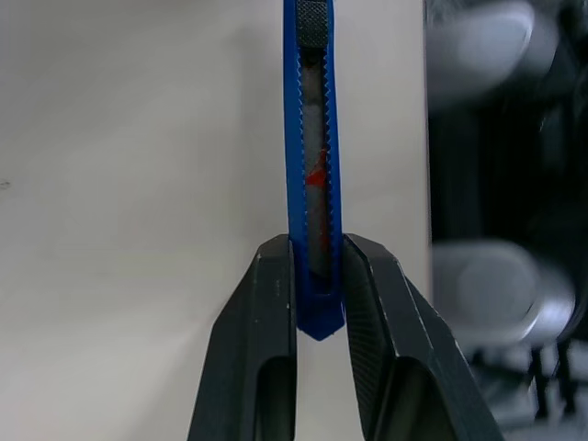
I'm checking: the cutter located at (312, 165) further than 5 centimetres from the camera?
Yes

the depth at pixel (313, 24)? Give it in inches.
3.8 inches

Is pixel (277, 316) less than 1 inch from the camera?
No

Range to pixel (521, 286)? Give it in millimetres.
268 millimetres

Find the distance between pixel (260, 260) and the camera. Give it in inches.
3.0 inches

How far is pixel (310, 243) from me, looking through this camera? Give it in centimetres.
9.1 centimetres

